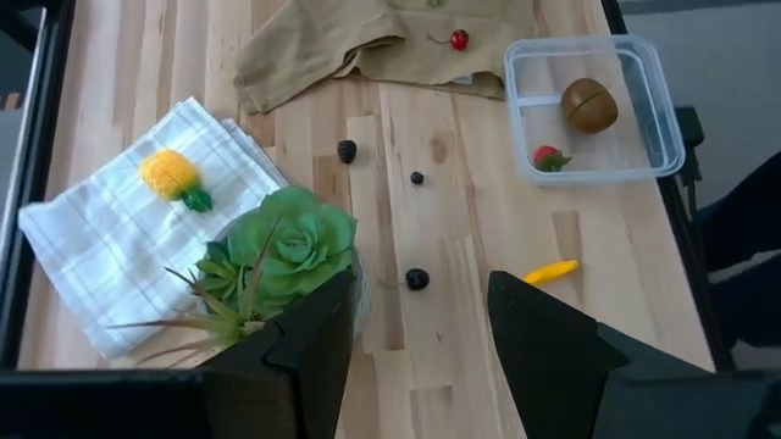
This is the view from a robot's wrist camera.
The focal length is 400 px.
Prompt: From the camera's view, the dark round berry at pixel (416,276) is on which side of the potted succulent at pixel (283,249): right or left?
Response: Right.

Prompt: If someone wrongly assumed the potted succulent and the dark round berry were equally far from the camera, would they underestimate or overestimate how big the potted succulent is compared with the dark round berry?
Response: Overestimate.

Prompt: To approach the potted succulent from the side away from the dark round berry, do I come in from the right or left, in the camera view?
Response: Left.

